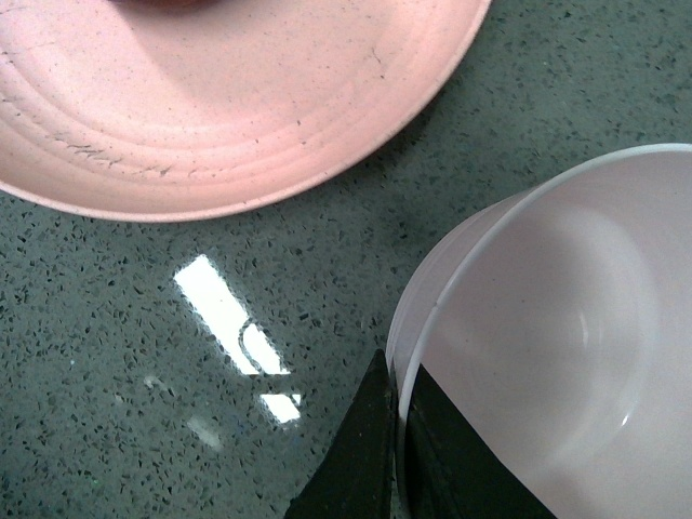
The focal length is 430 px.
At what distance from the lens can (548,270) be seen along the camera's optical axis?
14.1 cm

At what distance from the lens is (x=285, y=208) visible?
0.539 feet

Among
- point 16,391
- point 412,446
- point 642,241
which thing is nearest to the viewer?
point 412,446

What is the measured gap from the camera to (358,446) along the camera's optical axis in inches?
2.75

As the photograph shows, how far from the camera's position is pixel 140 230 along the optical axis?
16.4 cm

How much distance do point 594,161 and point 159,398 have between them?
0.155 metres

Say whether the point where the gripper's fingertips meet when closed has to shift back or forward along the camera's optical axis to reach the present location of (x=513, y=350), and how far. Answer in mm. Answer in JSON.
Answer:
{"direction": "forward", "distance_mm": 45}

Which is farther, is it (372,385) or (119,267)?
(119,267)

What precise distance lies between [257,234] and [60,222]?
77mm

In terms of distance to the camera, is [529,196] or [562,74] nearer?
[529,196]

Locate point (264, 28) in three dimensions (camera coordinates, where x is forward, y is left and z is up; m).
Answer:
(0.169, 0.033, 0.093)

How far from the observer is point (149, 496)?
0.508 ft

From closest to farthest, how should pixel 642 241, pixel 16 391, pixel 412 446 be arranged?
pixel 412 446, pixel 642 241, pixel 16 391

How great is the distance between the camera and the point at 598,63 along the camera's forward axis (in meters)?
0.168

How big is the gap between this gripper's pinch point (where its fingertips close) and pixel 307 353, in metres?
0.064

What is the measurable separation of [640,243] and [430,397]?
0.307 ft

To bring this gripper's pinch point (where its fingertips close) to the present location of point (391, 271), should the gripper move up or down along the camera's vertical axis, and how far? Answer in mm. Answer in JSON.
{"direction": "up", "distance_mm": 20}

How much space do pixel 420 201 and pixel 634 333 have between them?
8.5 cm

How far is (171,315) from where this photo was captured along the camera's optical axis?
16.0 centimetres

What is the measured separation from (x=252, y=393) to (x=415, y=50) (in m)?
0.139

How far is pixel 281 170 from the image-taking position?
0.152 metres

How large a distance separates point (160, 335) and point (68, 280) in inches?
1.63

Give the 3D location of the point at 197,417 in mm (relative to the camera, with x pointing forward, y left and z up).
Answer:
(157, 55, -56)

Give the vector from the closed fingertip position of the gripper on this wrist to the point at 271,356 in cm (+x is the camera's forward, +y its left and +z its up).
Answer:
(5.9, 3.5, -1.1)

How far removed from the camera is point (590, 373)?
14.6cm

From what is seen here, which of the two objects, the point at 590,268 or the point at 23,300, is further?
the point at 23,300

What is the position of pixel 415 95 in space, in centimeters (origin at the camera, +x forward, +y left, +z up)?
(13.9, -2.2, 5.5)
